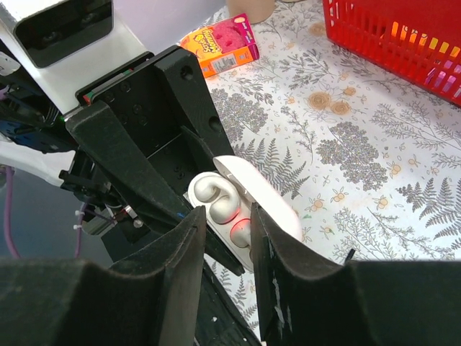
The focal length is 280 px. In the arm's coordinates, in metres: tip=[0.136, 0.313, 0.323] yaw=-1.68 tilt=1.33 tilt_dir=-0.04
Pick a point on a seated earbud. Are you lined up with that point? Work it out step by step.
Seated earbud: at (225, 208)
Going straight down, the gripper lands at: (228, 212)
Error right in the image ≈ -0.001 m
Error up in the image ≈ 0.002 m
Image right, in the arm's axes = (cos(yaw), sin(yaw)) = (cos(-1.68), sin(-1.68)) = (-0.109, -0.994)
Image up, in the arm's axes = (-sin(yaw), cos(yaw)) = (0.994, -0.109)
Move = error right × image right + error up × image up = -0.001 × (-0.109, -0.994) + 0.002 × (0.994, -0.109) = (0.002, 0.001) m
Goal = tip + move = (0.136, 0.313) + (0.002, 0.001) = (0.138, 0.314) m
Length of the move = √(0.002² + 0.001²) = 0.002 m
Lined up (within 0.02 m)? 0.002 < 0.02, so yes
